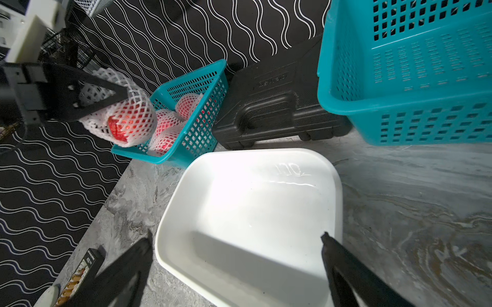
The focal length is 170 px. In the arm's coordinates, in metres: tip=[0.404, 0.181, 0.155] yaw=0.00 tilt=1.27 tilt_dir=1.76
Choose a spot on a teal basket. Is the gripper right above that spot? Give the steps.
Teal basket: at (405, 65)
Spot straight below the gripper: (308, 285)
Gap right in the picture ≈ 0.210 m
Gap up in the picture ≈ 0.232 m
Picture right, in the arm's axes = (cos(yaw), sin(yaw)) = (cos(0.00), sin(0.00)) = (1.000, 0.000)
Picture up, in the arm's axes = (-sin(yaw), cos(yaw)) = (0.000, 1.000)
Move = gap right * picture right + gap up * picture up = 0.210 * (1.000, 0.000) + 0.232 * (0.000, 1.000) = (0.210, 0.232) m
New position = tip + move = (0.404, 0.181) + (0.210, 0.232) = (0.614, 0.413) m
Length of the move = sqrt(0.210^2 + 0.232^2) = 0.313 m
Lined up (within 0.02 m)? 0.313 >= 0.02, so no
